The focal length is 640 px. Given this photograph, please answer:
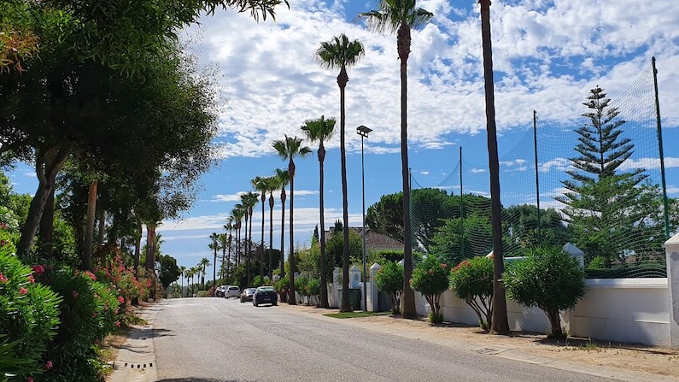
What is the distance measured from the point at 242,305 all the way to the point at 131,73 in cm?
4392

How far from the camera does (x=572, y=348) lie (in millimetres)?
15396

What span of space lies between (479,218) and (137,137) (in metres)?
17.7

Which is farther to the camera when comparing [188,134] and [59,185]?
[59,185]

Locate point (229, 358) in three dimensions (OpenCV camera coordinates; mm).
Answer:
(-2507, 3811, 14528)

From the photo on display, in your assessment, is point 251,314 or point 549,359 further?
point 251,314

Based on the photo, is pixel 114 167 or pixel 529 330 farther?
pixel 529 330

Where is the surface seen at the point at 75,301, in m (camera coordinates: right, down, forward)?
(-4.13, 1.73, 10.00)

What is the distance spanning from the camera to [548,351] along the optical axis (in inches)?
598

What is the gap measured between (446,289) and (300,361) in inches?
480

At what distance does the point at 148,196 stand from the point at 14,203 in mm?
6180

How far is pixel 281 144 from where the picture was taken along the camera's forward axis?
51.7 meters

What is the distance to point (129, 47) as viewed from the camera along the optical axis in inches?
267

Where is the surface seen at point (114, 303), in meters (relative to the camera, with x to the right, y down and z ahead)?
(-4.84, 2.43, 13.76)

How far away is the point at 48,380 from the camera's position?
9.21 meters

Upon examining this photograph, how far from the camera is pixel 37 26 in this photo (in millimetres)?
10111

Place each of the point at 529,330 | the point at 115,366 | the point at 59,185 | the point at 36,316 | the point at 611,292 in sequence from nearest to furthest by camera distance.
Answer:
the point at 36,316
the point at 115,366
the point at 611,292
the point at 529,330
the point at 59,185

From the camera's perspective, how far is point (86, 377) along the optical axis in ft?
32.7

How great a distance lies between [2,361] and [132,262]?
5541 centimetres

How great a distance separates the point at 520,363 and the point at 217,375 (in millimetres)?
6247

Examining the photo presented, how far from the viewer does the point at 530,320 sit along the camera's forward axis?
19629mm

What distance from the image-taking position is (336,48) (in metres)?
36.2

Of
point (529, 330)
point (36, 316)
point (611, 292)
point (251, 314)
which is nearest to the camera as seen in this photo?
point (36, 316)
